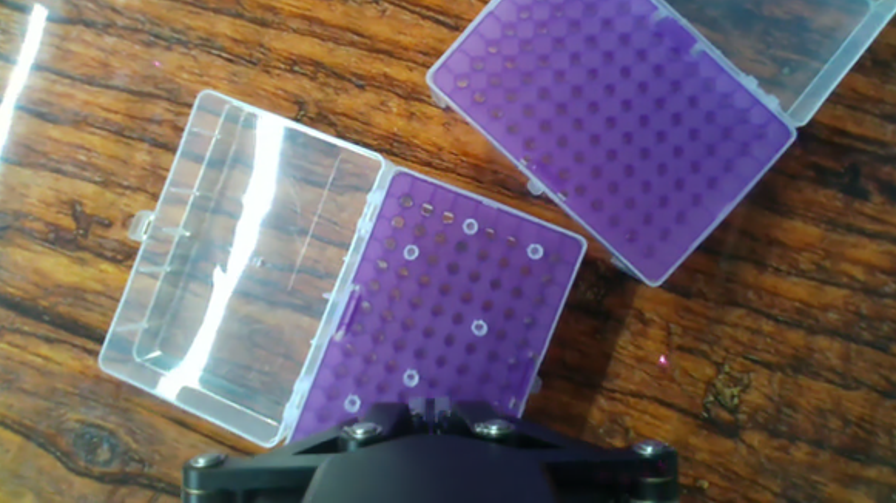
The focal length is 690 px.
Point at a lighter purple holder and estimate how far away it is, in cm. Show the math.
Location: (643, 133)
Edge pixels: (533, 191), (686, 23)
Apparent span = √((686 − 533)² + (191 − 23)²) = 227 px
Actual span ≈ 8.6 cm
Distance from the camera = focal length × actual span / apparent span = 690 × 8.6 / 227 = 26.1 cm
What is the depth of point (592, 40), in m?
0.27
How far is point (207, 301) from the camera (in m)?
0.31
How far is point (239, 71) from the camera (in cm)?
31.2
